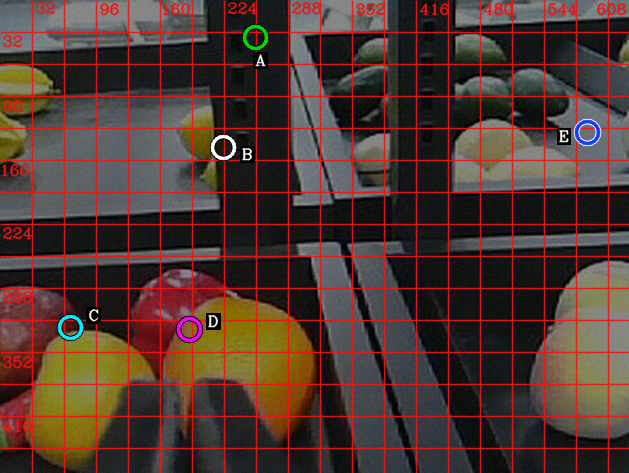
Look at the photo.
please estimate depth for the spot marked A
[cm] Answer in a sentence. Its depth is about 72.6 cm.
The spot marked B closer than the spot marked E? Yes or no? yes
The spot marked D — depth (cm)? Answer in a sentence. It's about 62.4 cm away.
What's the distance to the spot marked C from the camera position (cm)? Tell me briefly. 69.7 cm from the camera.
